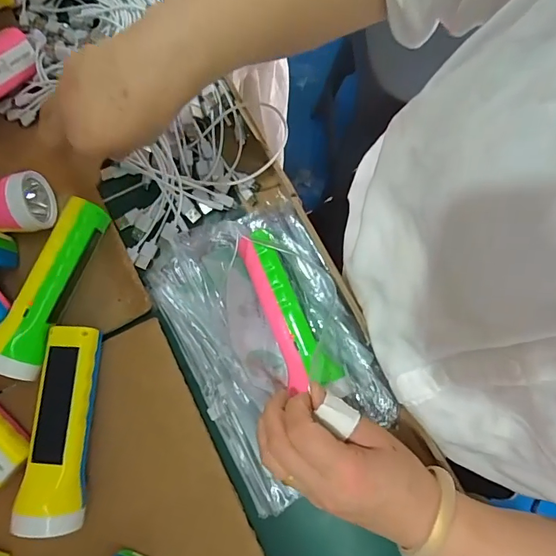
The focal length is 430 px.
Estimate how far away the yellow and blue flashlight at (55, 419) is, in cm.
35.8
